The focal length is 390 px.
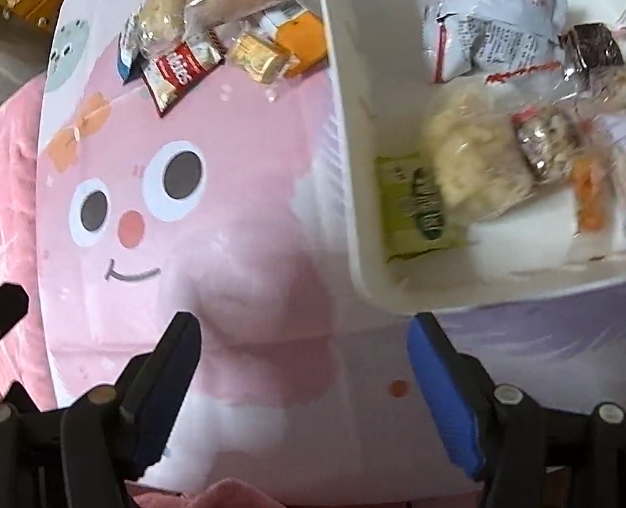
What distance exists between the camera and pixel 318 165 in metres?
0.266

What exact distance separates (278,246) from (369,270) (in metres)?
0.107

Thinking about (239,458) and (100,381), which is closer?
(239,458)

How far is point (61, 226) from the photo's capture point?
1.142ft

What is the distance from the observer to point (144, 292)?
306 mm

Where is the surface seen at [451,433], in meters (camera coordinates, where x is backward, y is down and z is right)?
(-0.083, 0.045, 0.034)

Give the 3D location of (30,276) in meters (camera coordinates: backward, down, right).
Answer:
(-0.549, 0.053, -0.503)

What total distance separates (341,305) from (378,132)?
0.120 metres

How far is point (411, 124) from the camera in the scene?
24.4cm

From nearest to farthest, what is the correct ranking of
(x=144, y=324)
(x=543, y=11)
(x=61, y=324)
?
(x=543, y=11)
(x=144, y=324)
(x=61, y=324)

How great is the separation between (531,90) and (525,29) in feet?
0.127

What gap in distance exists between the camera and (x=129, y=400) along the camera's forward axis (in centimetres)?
7.8

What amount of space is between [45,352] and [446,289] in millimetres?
639

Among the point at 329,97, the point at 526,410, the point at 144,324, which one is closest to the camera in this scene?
the point at 526,410

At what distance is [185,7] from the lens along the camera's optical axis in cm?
24.7

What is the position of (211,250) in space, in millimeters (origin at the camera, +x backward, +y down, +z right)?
(-288, -2, -78)

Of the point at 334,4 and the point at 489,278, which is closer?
the point at 334,4

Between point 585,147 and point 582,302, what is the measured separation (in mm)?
102

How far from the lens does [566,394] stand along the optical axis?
208 mm

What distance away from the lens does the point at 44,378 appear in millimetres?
526

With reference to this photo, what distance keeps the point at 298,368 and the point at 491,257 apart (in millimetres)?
150

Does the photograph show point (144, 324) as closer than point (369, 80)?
No

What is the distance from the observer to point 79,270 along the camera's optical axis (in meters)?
0.335
